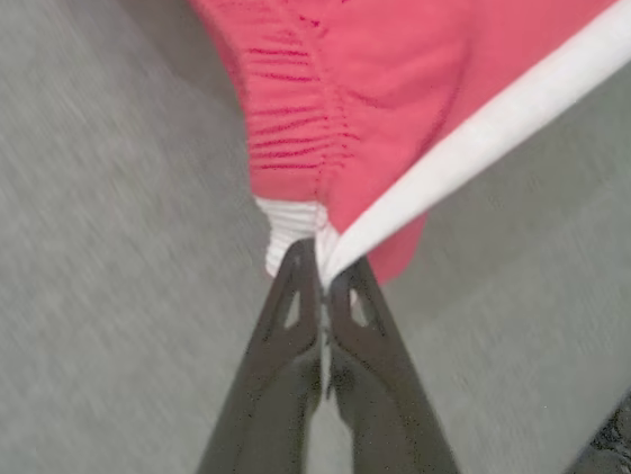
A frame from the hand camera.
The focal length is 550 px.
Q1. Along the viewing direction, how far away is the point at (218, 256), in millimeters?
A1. The camera is 168 mm from the point at (218, 256).

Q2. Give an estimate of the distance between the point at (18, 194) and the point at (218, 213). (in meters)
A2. Looks like 0.055 m.

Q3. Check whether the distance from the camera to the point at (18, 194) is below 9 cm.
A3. No

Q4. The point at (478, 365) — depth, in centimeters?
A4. It's about 20.9 cm away.

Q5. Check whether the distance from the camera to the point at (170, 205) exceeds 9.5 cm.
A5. Yes

